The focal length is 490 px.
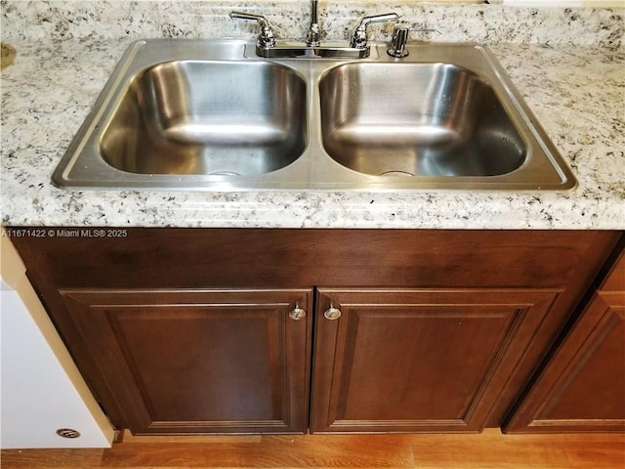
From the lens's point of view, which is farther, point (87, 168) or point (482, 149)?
point (482, 149)

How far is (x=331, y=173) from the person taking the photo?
0.77m

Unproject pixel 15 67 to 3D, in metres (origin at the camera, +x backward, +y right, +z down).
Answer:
(-1.01, -0.61, -0.34)

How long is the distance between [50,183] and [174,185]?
0.18 m

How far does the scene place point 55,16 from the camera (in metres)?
1.10

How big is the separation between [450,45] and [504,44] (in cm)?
13

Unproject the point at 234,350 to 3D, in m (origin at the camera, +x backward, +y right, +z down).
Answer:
(-0.98, -0.15, 0.23)

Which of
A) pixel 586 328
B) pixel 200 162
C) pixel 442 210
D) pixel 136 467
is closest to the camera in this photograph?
pixel 442 210

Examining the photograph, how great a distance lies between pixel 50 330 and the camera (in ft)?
2.95

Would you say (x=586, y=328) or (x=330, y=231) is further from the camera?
(x=586, y=328)

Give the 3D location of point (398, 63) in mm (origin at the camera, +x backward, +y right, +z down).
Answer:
(-1089, 190, -375)

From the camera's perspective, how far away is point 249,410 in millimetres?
1169

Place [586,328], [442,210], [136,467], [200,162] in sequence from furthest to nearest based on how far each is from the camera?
[136,467] > [200,162] > [586,328] > [442,210]

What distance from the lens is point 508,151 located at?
3.07 ft

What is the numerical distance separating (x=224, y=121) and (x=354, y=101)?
0.30 metres

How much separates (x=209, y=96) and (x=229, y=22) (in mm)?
172

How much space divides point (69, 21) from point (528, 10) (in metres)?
1.03

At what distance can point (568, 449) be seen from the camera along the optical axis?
53.3 inches

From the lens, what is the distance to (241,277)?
2.71 feet

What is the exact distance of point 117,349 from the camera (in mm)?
958

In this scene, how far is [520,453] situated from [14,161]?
1.36m

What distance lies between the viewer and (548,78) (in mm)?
1021

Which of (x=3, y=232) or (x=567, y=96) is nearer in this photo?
(x=3, y=232)
